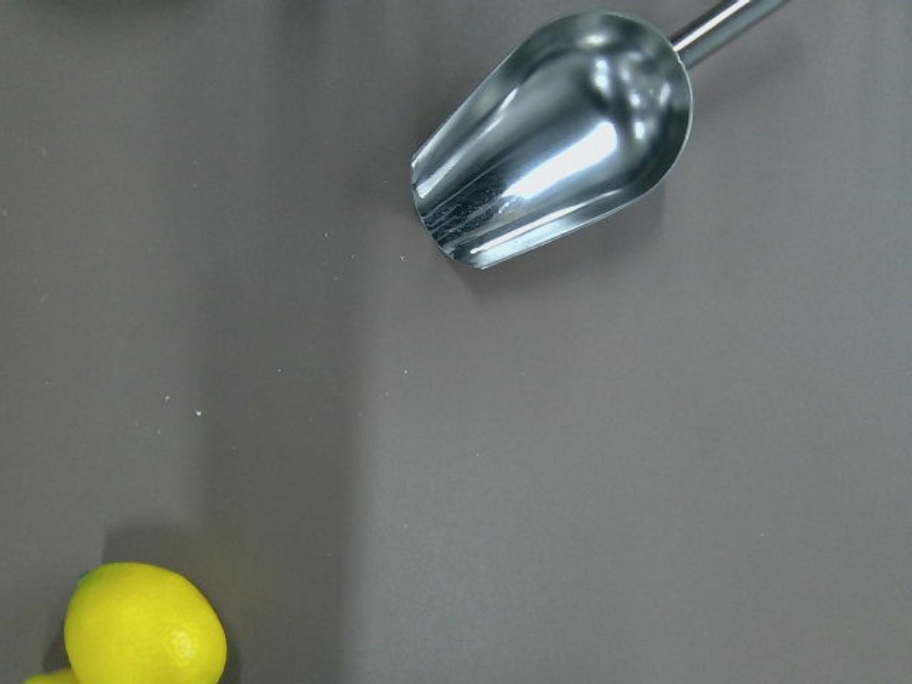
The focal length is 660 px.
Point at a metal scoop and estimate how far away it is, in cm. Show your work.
Pixel: (577, 124)
Edges: (529, 40), (665, 176)
Apparent span = √((665 - 529)² + (176 - 40)²) = 192 px
Actual span ≈ 9.6 cm
Distance = focal length · actual span / apparent span = 660 · 9.6 / 192 = 33.0 cm
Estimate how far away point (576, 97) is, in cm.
33.7
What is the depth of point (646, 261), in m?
0.368
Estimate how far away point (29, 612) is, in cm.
37.9
